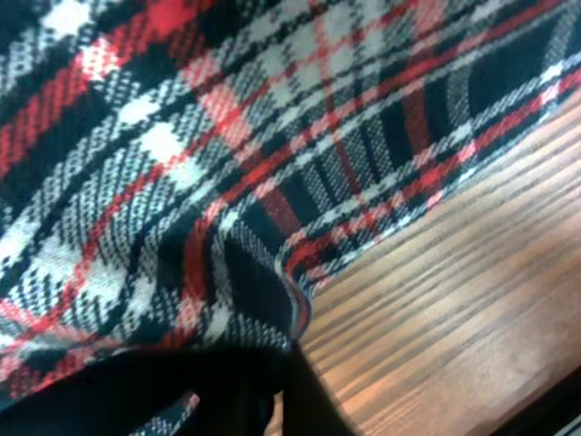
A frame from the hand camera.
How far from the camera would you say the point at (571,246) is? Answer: 203 mm
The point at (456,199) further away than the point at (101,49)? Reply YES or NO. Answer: YES
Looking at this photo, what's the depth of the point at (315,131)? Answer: 119 mm
